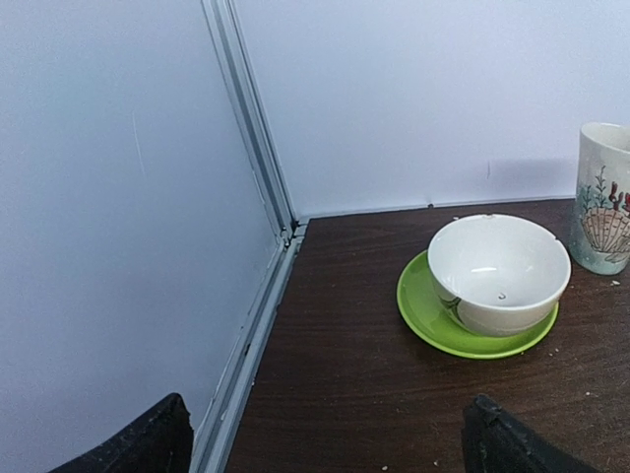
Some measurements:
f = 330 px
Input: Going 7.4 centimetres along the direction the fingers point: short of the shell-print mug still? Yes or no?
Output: yes
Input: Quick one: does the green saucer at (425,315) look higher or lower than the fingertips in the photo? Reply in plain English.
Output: In the photo, the green saucer at (425,315) appears higher than the fingertips.
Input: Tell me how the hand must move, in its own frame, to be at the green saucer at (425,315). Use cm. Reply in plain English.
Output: In the end effector's own frame, reaching the green saucer at (425,315) takes a move of 8.5 centimetres right, 7.9 centimetres down and 16.0 centimetres forward.
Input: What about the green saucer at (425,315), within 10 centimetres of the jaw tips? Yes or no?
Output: no
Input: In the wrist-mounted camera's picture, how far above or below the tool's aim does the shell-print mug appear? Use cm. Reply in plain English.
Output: To bring the jaws onto the shell-print mug vertically in the wrist view, the gripper should travel 1.3 centimetres up.
